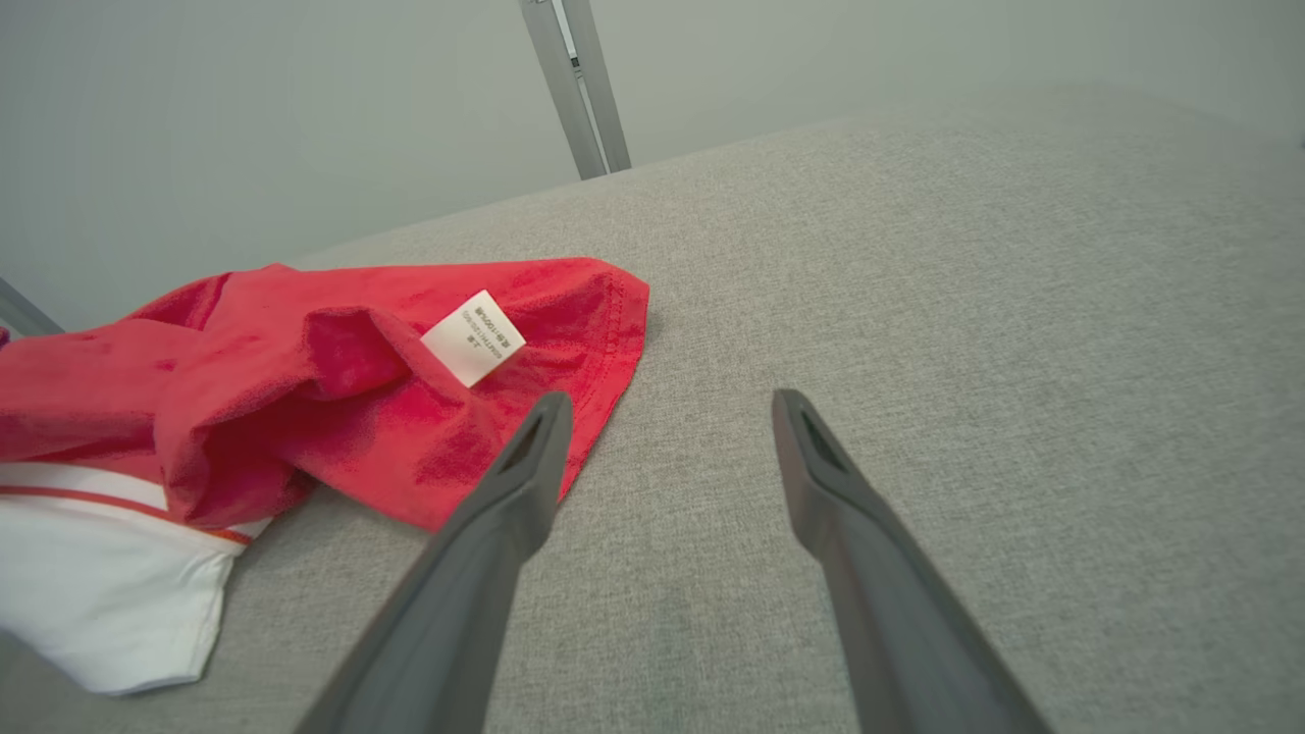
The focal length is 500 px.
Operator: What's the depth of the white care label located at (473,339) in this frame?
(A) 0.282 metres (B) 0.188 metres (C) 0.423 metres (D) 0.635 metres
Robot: B
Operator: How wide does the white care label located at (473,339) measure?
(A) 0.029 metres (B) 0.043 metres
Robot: A
